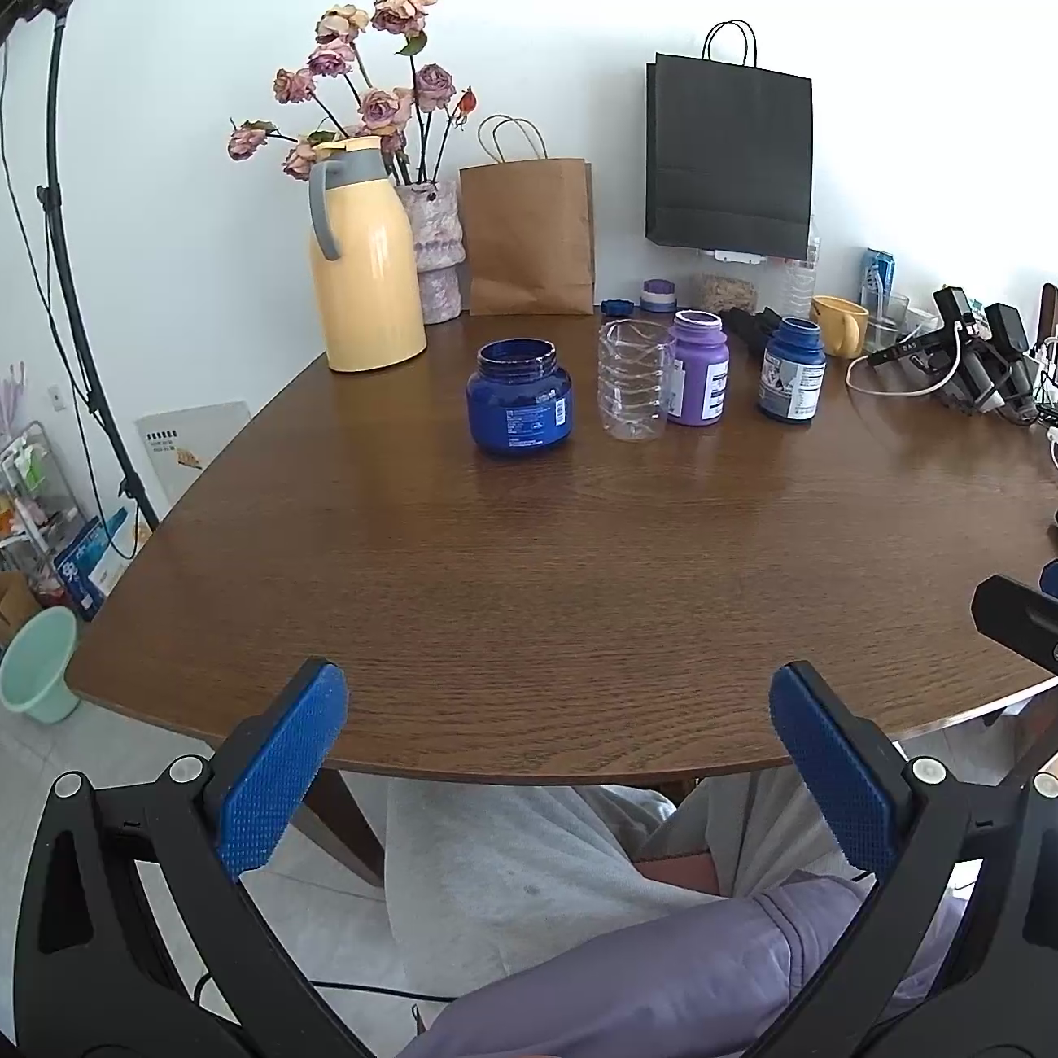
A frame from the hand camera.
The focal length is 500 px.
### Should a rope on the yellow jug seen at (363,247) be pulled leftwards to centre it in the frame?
no

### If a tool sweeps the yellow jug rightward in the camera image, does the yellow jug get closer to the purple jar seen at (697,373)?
yes

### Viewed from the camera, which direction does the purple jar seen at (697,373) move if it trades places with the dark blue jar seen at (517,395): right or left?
left

